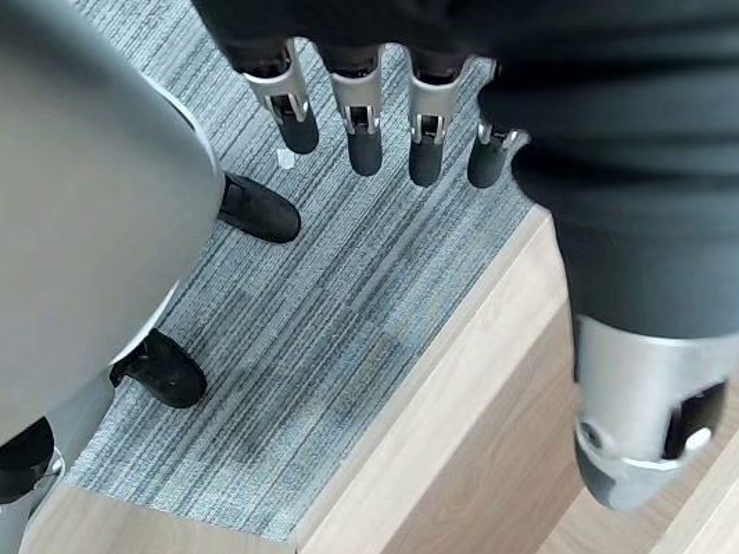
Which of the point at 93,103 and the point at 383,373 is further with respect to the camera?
the point at 383,373

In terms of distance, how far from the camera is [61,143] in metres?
0.12

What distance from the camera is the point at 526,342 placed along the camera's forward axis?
62.9 centimetres

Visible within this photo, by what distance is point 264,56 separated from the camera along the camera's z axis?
12.0 centimetres

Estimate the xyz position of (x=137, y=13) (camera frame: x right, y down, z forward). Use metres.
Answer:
(-0.278, -0.319, 0.555)

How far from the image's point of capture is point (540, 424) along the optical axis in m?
0.64

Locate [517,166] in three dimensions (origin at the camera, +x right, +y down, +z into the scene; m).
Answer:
(0.022, -0.016, 0.064)

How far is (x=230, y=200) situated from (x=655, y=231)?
52.6cm

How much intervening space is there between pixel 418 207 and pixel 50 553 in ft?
1.94

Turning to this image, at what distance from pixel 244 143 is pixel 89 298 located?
477 mm

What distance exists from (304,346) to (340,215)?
0.649ft

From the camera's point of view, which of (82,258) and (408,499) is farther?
(408,499)

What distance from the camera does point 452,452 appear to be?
0.63 meters

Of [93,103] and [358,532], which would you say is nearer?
[93,103]

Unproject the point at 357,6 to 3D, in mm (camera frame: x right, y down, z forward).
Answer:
(-2, -41, 68)

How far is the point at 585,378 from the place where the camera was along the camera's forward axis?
0.227 feet

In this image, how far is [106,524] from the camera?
1.747ft

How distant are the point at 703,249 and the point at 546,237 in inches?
24.13

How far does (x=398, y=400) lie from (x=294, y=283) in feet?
0.76

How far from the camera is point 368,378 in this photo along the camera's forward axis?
658mm

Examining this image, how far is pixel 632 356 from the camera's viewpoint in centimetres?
6.0
